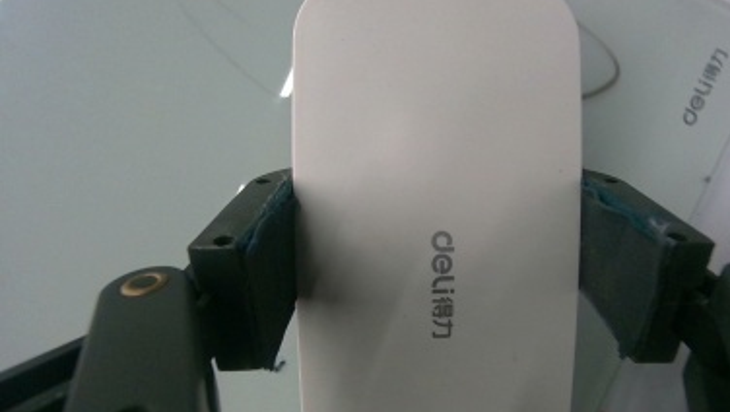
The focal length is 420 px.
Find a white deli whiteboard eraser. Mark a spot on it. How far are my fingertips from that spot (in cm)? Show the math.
Where the fingertips would meet: at (430, 209), depth ≈ 10.8 cm
White deli whiteboard eraser: at (435, 142), depth ≈ 8.8 cm
Forward = object depth − fingertip depth = 8.8 − 10.8 = -2.0 cm
Right of the fingertips ≈ 0.0 cm
Down from the fingertips ≈ -1.3 cm
Total distance = √(forward² + right² + down²) = √((-2.0)² + 0.0² + (-1.3)²) = 2.4 cm
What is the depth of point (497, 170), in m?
0.09
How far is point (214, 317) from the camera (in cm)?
7.0
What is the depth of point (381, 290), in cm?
9.1
